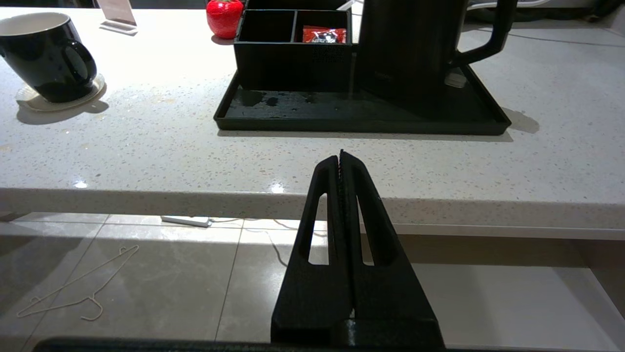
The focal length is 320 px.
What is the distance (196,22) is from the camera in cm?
65.3

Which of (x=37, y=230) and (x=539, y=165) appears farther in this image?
(x=37, y=230)

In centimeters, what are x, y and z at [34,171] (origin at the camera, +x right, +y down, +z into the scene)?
(-28.8, -0.5, 32.1)

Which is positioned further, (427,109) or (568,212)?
(427,109)

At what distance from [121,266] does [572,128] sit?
50.64 inches

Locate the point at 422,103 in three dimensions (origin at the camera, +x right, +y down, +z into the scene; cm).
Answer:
(13.4, -9.1, 39.5)

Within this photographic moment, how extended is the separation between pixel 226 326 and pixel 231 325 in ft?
0.044

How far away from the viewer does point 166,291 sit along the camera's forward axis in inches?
41.05

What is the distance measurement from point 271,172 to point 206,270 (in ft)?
2.974

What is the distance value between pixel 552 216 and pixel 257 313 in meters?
0.897

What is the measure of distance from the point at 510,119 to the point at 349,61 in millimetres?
213

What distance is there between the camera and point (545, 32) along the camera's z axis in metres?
0.606

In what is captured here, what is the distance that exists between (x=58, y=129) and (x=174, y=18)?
41.4 centimetres

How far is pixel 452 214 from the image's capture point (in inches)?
11.89

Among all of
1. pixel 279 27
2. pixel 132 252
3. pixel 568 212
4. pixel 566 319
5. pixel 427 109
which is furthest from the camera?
pixel 132 252

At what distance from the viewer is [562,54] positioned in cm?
52.8

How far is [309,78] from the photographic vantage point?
1.407ft

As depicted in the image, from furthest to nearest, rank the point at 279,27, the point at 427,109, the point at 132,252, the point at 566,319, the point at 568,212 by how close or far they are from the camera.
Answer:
the point at 132,252, the point at 566,319, the point at 279,27, the point at 427,109, the point at 568,212

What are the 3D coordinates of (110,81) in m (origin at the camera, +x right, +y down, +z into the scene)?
(-0.306, -0.141, 0.467)

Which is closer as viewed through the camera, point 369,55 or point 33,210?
point 33,210

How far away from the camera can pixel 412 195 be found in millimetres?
291

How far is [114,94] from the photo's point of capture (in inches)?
17.29

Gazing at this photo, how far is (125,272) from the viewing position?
3.566ft
